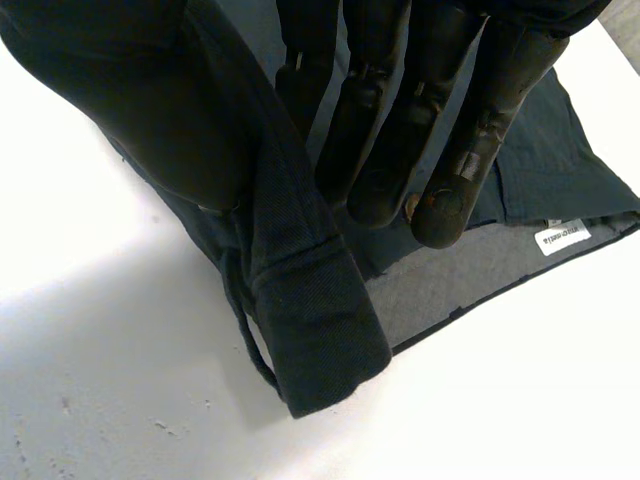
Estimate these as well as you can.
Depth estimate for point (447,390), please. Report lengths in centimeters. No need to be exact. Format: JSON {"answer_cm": 20}
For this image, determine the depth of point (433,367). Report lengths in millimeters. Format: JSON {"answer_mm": 200}
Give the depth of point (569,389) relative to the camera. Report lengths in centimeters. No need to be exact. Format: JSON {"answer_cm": 23}
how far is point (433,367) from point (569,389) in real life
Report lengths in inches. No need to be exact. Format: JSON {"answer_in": 4}
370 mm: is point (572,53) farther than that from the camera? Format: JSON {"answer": true}
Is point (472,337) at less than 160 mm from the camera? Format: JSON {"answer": false}
